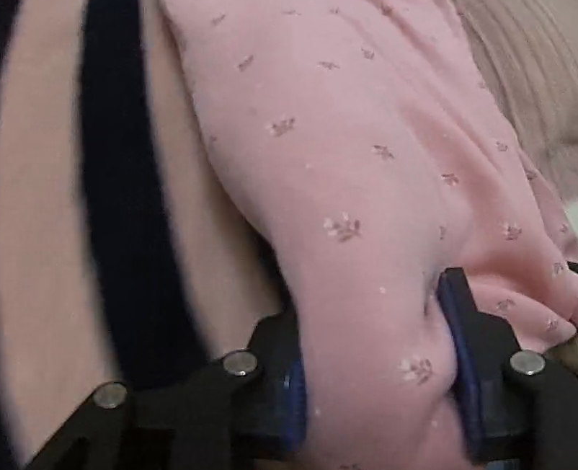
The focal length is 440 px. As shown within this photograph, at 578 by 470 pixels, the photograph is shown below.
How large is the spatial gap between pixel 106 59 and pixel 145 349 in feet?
0.413

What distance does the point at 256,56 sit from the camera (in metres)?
0.142

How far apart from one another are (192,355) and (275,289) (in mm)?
40

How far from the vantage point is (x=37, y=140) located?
5.64 inches

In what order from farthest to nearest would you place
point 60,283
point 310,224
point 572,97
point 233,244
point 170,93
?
point 572,97 → point 170,93 → point 233,244 → point 60,283 → point 310,224

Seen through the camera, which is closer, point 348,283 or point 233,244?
point 348,283

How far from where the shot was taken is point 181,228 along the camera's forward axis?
15.3cm

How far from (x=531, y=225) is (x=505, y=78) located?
19.2 cm

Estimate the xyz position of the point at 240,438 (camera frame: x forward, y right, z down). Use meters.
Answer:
(0.073, -0.010, 0.036)

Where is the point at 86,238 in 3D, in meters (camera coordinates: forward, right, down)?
(0.136, -0.067, 0.003)

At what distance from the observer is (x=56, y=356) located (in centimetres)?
11.3

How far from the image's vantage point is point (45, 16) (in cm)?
17.1

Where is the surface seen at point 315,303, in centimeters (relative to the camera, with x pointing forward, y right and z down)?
(9.5, 0.5, 1.5)

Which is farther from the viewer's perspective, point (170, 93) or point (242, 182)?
point (170, 93)

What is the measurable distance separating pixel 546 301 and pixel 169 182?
14.9 cm

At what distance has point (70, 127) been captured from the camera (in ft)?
0.500

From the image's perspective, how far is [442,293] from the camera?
0.102 meters

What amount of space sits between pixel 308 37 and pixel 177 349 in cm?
11.0

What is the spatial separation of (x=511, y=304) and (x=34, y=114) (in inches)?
7.45

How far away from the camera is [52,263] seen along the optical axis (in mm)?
127

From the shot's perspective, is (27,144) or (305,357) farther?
(27,144)

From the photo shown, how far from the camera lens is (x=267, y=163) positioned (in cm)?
12.0

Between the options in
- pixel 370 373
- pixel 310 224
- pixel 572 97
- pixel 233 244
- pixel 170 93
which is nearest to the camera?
pixel 370 373
